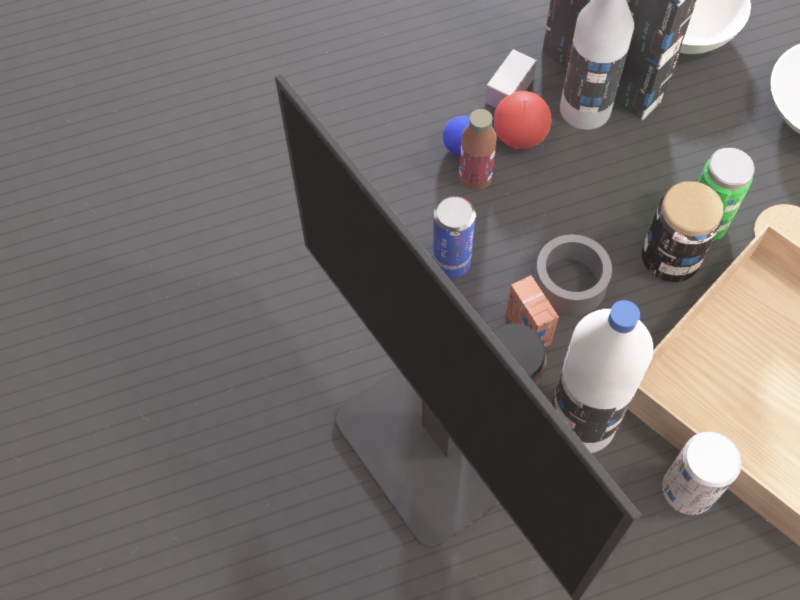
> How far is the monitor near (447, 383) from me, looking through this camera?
109 centimeters
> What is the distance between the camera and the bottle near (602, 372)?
113 centimeters
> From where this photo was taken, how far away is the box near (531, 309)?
134 centimeters
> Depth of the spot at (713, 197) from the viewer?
135 centimeters
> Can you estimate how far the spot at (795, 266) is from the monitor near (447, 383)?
60 centimeters
